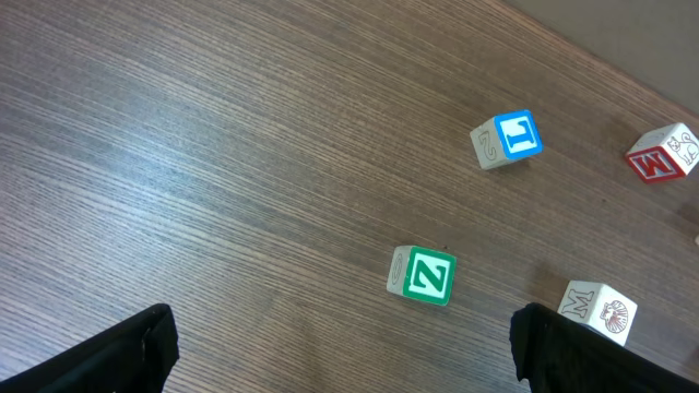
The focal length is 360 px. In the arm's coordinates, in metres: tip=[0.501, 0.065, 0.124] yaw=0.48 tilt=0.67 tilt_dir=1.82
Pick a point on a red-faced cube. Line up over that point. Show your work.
Red-faced cube: pixel (661, 157)
Where the gripper would land: (310, 290)
Error right in the image ≈ 0.260 m
Error up in the image ≈ 0.099 m
Image right, in the arm's axes = (cos(yaw), sin(yaw)) = (cos(0.48), sin(0.48)) = (0.887, 0.462)
Image up, in the arm's axes = (-sin(yaw), cos(yaw)) = (-0.462, 0.887)
Move = error right × image right + error up × image up = 0.260 × (0.887, 0.462) + 0.099 × (-0.462, 0.887) = (0.185, 0.208) m
Target = tip + move = (0.501, 0.065) + (0.185, 0.208) = (0.686, 0.273) m
Distance to move = √(0.185² + 0.208²) = 0.278 m
Lined up already (within 0.02 m)? 0.278 ≥ 0.02, so no
